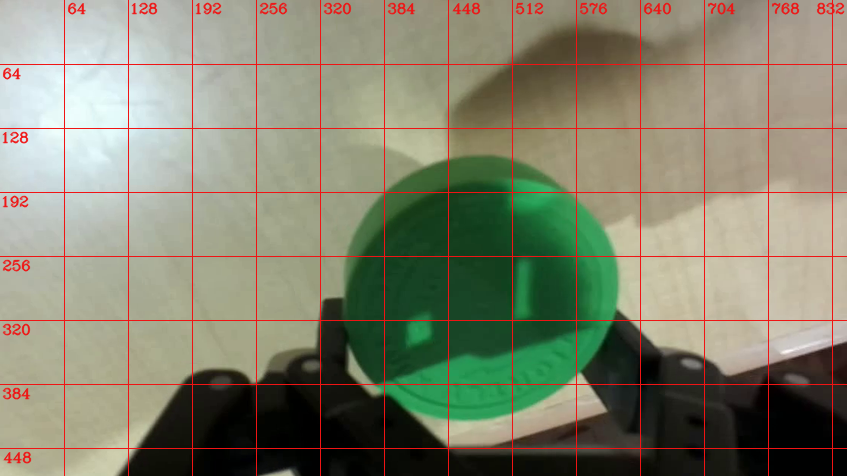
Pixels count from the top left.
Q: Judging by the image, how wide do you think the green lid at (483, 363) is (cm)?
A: 6.7 cm
